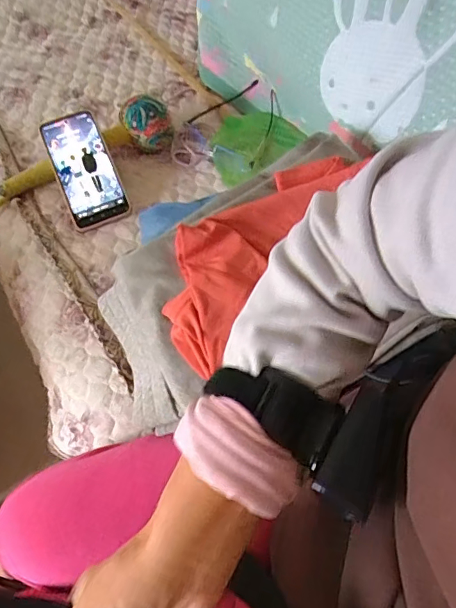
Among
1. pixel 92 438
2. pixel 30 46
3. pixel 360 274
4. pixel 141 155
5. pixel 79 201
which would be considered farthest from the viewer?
pixel 30 46

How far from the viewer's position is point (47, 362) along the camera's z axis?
570mm

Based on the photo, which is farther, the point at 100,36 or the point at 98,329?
the point at 100,36

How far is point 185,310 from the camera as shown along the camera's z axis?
439 millimetres

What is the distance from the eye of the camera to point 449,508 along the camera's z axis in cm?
20.6

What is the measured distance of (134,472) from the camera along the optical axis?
429 mm

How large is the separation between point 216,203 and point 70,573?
0.376 meters

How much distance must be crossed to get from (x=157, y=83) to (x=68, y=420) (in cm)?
58.1

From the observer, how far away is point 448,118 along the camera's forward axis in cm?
46.5

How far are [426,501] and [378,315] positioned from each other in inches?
3.98

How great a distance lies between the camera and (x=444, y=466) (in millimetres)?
208

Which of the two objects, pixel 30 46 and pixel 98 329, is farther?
pixel 30 46

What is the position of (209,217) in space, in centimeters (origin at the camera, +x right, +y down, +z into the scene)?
(-1.9, -8.7, 47.5)

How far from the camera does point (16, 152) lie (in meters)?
0.702

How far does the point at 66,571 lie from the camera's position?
0.415 meters

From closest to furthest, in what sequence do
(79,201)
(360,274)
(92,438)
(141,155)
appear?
(360,274), (92,438), (79,201), (141,155)

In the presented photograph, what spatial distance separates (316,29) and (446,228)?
1.648ft

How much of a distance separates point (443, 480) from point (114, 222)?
52.6 cm

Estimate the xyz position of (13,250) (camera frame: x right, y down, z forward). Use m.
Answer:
(-0.283, -0.071, 0.620)

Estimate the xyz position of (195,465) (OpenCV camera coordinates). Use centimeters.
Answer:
(-1.7, 8.5, 24.7)

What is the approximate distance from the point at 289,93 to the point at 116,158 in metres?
0.271

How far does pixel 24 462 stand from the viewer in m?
0.958

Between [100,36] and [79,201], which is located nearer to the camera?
[79,201]
